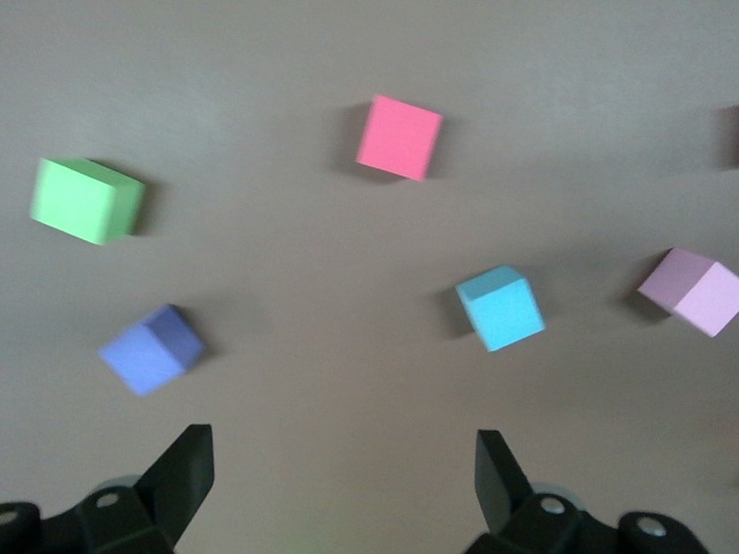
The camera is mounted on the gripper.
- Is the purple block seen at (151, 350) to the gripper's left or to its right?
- That's left.
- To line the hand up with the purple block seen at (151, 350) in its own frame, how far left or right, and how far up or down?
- Go 21.1 cm left and 3.1 cm down.
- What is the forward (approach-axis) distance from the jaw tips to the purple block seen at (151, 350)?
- Something like 27.8 cm.
